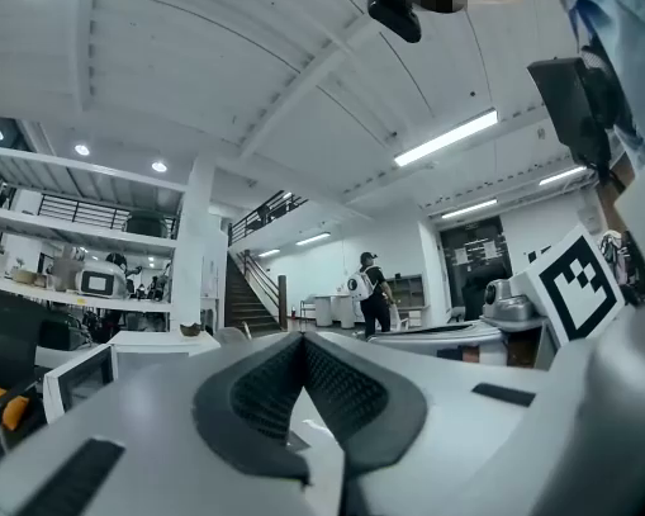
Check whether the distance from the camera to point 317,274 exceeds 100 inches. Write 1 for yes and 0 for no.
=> 1
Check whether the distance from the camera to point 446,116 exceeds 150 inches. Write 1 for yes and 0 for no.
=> 0
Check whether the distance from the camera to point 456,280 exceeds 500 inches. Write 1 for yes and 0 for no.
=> 0
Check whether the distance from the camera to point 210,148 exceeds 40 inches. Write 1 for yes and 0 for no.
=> 1
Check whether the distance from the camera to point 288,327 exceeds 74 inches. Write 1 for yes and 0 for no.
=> 1
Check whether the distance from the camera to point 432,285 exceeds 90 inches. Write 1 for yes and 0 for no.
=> 1
